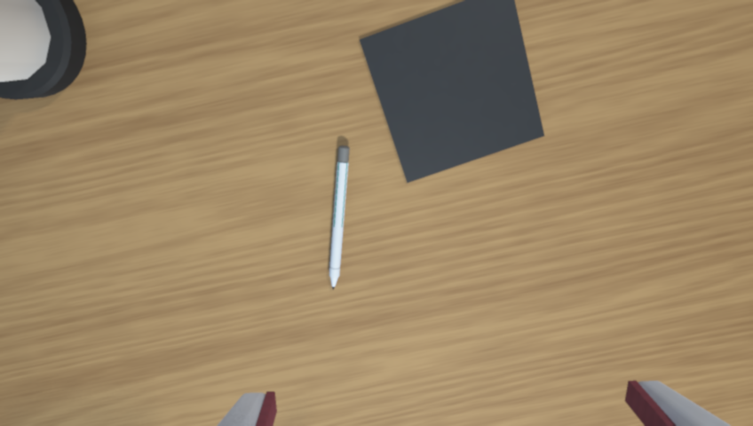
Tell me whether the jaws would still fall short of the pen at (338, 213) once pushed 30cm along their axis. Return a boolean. false
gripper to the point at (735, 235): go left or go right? right
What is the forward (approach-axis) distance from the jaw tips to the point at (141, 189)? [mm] 231mm
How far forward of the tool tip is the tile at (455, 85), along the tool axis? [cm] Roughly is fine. 23cm
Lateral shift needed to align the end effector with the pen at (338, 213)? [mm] left 46mm
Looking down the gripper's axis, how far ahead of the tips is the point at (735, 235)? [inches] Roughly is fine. 9in
